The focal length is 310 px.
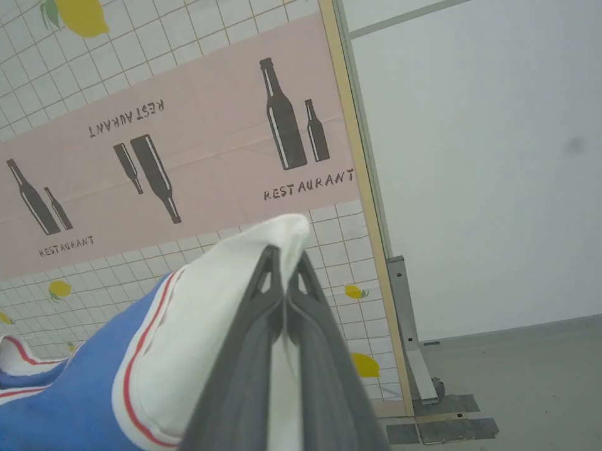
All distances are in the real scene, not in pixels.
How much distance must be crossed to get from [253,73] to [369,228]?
0.35 meters

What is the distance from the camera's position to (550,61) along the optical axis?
63.1cm

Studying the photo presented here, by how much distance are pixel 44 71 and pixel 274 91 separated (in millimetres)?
442

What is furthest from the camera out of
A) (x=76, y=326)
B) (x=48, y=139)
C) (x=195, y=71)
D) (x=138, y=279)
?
(x=76, y=326)

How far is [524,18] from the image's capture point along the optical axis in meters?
0.61

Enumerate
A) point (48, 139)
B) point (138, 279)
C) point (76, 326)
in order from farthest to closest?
point (76, 326) > point (138, 279) > point (48, 139)

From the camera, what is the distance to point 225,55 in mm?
506

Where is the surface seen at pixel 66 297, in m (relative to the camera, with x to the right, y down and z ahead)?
(-0.612, 0.191, 0.758)

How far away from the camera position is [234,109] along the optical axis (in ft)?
1.77

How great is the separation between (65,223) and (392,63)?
80.3 centimetres

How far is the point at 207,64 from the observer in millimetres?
513

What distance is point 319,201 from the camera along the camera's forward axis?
59.3 cm

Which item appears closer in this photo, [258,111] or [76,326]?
[258,111]

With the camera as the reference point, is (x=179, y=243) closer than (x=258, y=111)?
No

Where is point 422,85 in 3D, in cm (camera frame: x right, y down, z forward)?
(25.5, -29.5, 66.8)

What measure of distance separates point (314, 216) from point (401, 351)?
1.229 feet

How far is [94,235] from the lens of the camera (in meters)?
0.67

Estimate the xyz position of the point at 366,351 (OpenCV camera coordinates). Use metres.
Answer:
(0.151, 0.290, 0.725)

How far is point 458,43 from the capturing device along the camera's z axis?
0.63 meters

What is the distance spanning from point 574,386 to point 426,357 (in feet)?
1.08

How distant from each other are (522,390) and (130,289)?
0.98 meters

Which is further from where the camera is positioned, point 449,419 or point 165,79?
point 449,419

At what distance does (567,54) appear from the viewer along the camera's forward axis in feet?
2.05
